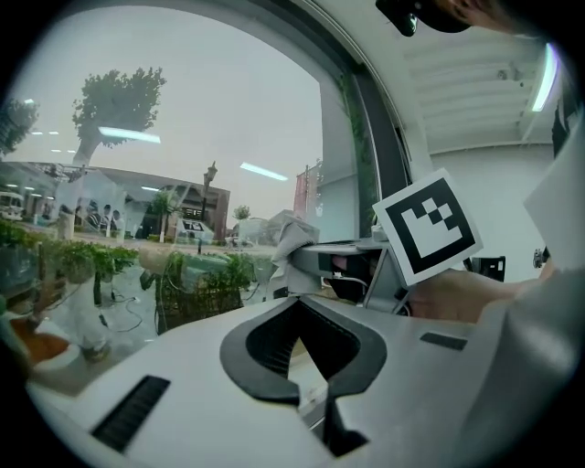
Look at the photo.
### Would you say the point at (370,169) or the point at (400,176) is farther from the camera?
The point at (370,169)

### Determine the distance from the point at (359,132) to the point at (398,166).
Roughly 30.9 cm

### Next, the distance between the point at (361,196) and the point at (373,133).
Roughly 38.2 cm

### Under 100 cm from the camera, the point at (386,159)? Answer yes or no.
Yes

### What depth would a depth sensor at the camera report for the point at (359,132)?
Roughly 64.9 cm

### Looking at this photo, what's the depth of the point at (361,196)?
Roughly 64.4 cm

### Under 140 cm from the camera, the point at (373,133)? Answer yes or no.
Yes

